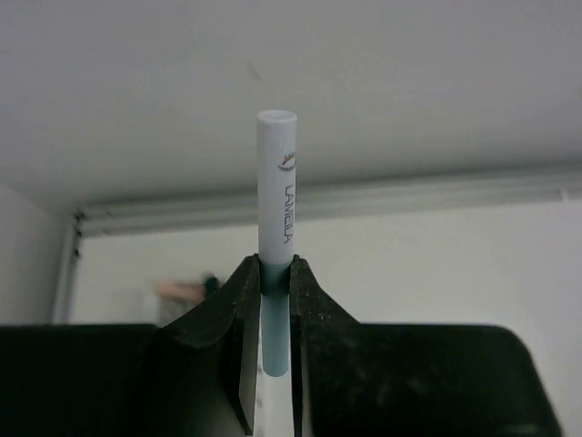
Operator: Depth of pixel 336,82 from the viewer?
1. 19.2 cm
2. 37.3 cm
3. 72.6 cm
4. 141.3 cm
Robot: 2. 37.3 cm
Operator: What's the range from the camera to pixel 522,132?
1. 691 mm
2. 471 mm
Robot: 2. 471 mm
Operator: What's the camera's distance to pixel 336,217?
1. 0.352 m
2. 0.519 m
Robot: 2. 0.519 m
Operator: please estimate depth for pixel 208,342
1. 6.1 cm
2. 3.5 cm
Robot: 1. 6.1 cm
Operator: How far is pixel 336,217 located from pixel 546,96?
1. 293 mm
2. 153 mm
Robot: 1. 293 mm
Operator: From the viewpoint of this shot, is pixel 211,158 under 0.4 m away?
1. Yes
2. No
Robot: 2. No
